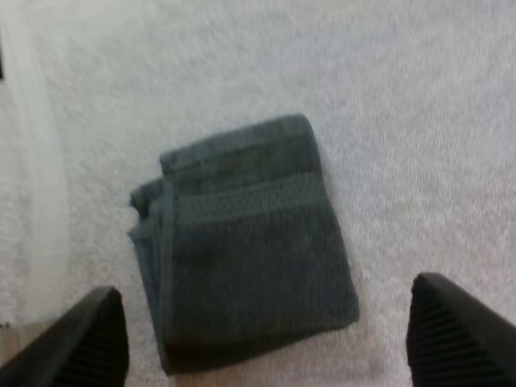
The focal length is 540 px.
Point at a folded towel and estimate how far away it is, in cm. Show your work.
Location: (249, 243)
Edge pixels: (208, 138), (265, 352)
Size in pixels = sqrt((265 - 208)^2 + (352 - 138)^2) = 221 px
Actual size ≈ 16.4 cm
Distance from the camera = focal length * actual size / size in pixels = 540 * 16.4 / 221 = 40.1 cm
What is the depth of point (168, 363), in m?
0.39
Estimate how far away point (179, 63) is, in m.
0.47
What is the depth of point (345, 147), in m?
0.42
